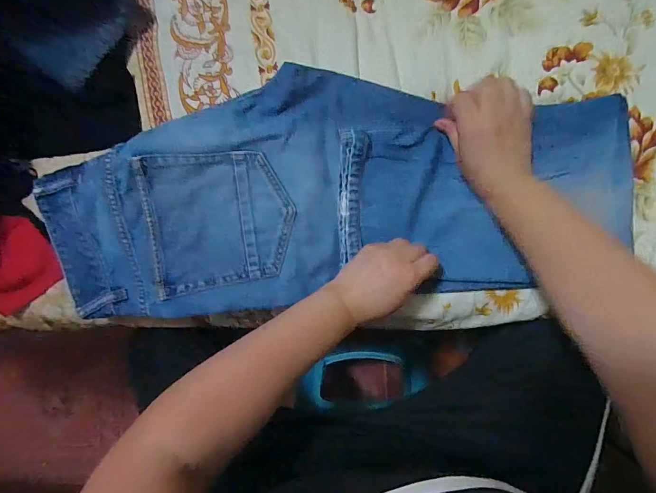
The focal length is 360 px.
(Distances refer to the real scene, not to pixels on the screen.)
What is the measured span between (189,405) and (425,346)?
59.1 cm

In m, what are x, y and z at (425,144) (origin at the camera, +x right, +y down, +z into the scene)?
(0.110, -0.114, 0.402)

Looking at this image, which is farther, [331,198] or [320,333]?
[331,198]

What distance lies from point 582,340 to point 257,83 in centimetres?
41.5

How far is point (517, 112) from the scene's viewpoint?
0.350 m

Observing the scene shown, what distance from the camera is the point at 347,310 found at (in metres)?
0.354

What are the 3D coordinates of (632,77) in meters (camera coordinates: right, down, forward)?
(0.313, -0.173, 0.367)

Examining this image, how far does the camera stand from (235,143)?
0.405 metres

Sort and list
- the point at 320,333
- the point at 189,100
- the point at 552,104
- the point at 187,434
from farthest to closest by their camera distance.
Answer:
1. the point at 189,100
2. the point at 552,104
3. the point at 320,333
4. the point at 187,434

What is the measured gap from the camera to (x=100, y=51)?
0.422m

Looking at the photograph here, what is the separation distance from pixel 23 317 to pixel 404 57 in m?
0.574

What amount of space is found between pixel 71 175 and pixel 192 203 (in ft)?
0.474

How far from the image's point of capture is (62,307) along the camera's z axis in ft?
1.529

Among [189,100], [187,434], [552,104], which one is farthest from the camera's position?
[189,100]

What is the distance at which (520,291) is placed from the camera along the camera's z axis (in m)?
0.388

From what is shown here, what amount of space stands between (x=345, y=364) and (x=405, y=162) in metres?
0.658

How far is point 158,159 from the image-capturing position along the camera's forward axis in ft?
1.318

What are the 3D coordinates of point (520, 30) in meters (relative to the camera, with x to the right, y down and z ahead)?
(0.210, -0.234, 0.391)

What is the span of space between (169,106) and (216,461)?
382 mm

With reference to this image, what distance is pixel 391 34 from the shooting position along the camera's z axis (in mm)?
413

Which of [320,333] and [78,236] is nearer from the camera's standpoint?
[320,333]

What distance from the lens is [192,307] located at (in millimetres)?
415

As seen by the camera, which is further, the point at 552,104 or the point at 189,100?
the point at 189,100
